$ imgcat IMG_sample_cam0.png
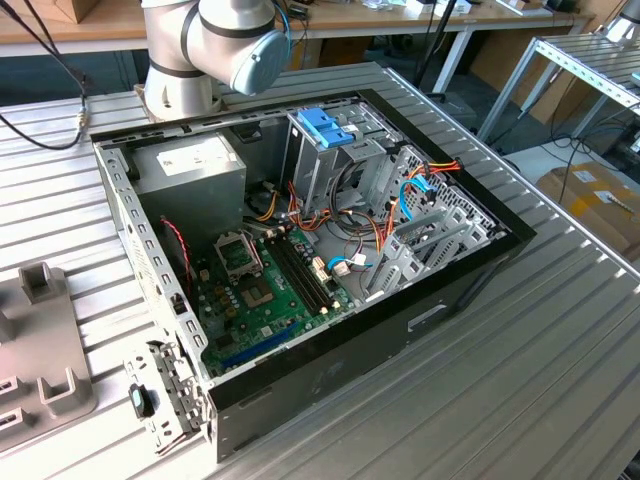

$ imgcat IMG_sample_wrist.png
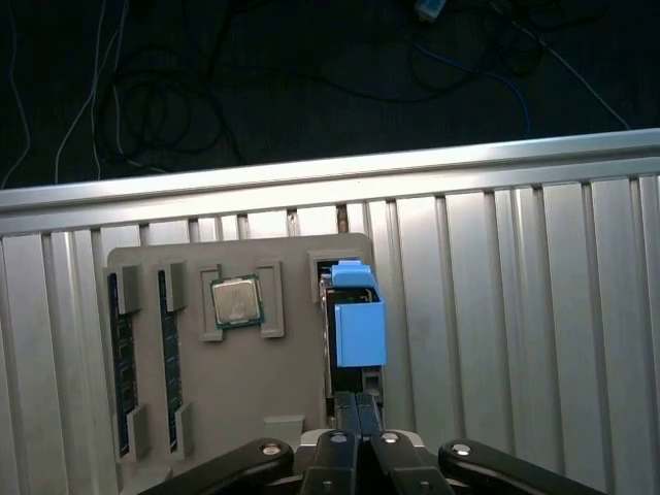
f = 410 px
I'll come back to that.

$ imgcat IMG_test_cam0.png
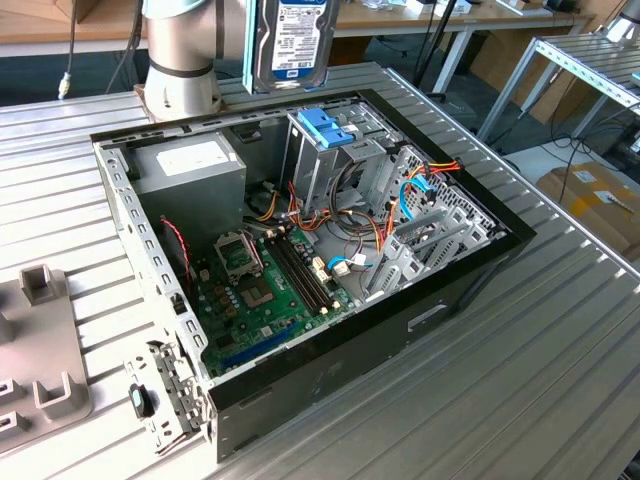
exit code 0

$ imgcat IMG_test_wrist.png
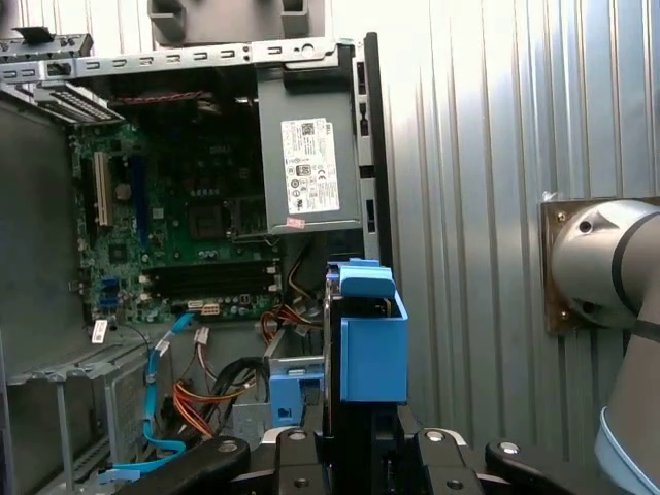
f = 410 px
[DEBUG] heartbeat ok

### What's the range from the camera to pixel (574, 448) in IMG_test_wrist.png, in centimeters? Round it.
About 51cm.

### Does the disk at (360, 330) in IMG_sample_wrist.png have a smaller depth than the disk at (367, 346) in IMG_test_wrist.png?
No.

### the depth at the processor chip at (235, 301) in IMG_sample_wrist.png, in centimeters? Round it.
About 31cm.

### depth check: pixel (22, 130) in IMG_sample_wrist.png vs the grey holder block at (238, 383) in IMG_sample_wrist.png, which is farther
Pixel (22, 130) in IMG_sample_wrist.png.

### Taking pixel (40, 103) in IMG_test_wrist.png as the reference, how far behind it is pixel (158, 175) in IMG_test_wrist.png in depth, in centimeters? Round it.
About 10cm.

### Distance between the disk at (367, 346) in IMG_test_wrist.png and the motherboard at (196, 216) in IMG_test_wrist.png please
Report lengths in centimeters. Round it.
About 41cm.

